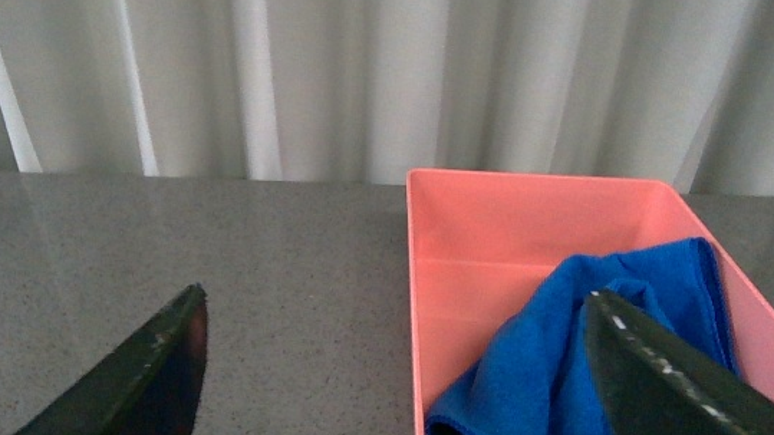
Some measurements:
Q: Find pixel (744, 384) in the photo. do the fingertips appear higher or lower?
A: higher
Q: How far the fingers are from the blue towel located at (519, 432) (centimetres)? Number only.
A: 30.2
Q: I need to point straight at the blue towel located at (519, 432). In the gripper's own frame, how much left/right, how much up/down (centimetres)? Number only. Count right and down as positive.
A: (10.2, 24.3)
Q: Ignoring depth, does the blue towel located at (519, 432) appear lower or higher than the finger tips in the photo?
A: lower
